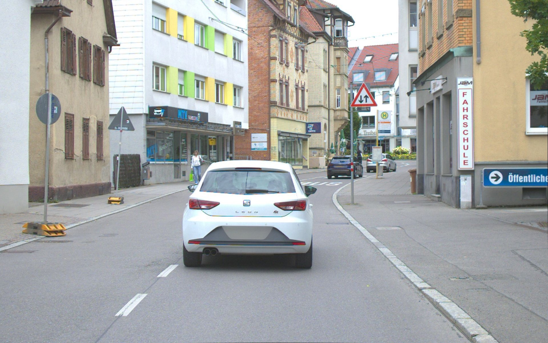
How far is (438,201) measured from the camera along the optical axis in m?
29.8

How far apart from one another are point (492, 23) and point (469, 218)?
6.31 metres

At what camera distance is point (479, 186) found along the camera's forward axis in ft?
87.0

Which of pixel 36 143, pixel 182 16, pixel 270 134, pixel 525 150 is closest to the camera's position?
pixel 36 143

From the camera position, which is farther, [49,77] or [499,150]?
[49,77]

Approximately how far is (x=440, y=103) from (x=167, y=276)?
2260 cm

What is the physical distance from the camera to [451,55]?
3020 cm

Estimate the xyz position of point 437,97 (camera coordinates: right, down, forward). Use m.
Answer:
(5.56, -2.35, 32.86)

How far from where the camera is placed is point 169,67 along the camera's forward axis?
50.1m

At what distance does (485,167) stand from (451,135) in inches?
119

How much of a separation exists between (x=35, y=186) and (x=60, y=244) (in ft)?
24.8

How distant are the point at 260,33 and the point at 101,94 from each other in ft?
127

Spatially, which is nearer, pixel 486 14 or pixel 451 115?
pixel 486 14

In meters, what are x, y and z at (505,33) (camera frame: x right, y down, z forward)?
(6.36, -3.64, 26.65)

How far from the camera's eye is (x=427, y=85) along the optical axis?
1396 inches

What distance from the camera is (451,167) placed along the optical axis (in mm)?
29556

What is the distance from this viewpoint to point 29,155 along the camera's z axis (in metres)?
24.0

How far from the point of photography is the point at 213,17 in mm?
56533

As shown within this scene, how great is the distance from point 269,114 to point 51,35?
142 ft

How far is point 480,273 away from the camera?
12.5 m

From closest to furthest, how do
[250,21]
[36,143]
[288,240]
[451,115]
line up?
[288,240], [36,143], [451,115], [250,21]

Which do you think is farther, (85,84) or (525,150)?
(85,84)

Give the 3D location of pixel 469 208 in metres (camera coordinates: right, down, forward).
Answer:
(5.37, 1.10, 26.60)
